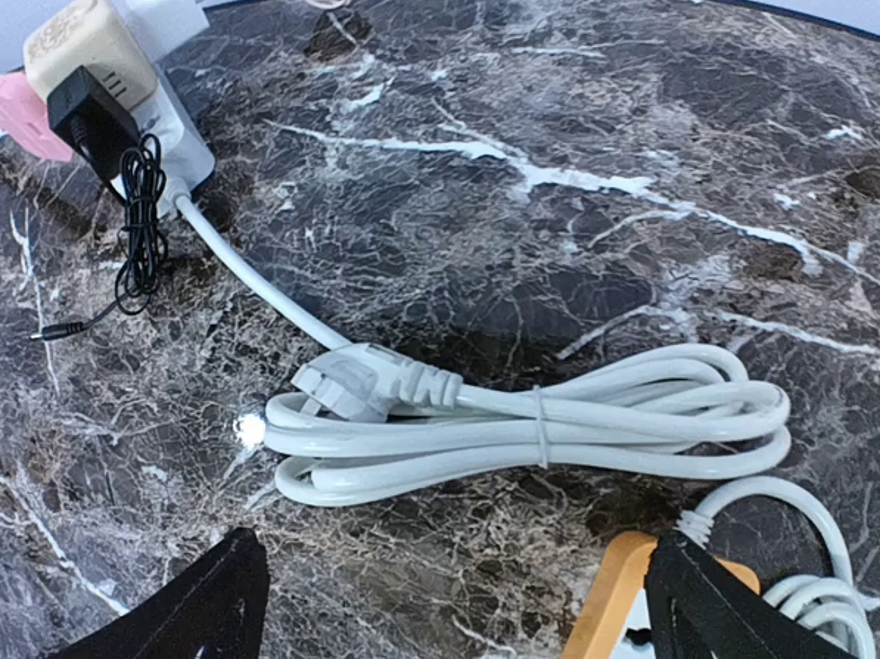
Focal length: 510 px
To push the black adapter at x=96, y=127 off the farther of the photo's left and right edges, which side of it do I poke, right or left?
Answer: left
Turning the photo upside down by flipping it top to bottom, on which side would the black adapter at x=96, y=127 appear, right or left?
Answer: left
